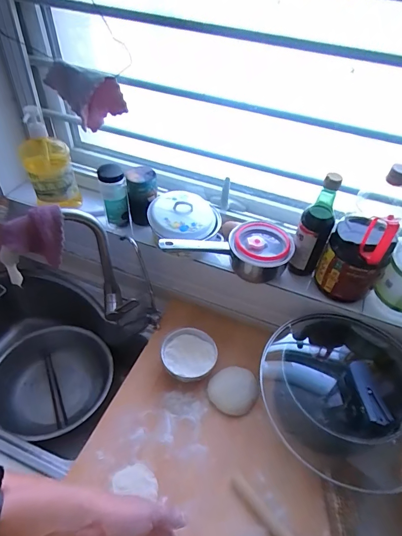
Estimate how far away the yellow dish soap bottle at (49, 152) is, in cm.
85.6
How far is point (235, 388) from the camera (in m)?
0.73
